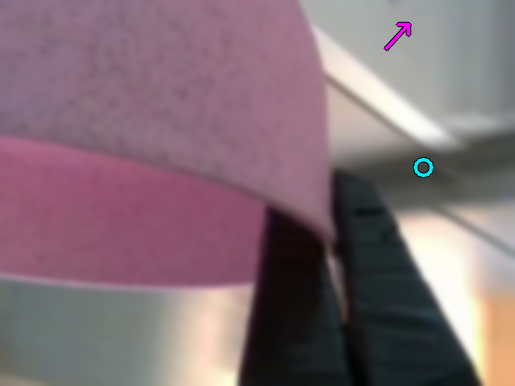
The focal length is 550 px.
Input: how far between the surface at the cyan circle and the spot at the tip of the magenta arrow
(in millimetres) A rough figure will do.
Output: Around 185 millimeters.
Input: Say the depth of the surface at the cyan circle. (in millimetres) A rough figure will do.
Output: Around 724 millimeters.
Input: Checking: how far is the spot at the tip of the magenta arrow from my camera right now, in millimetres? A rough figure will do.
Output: Around 653 millimeters.
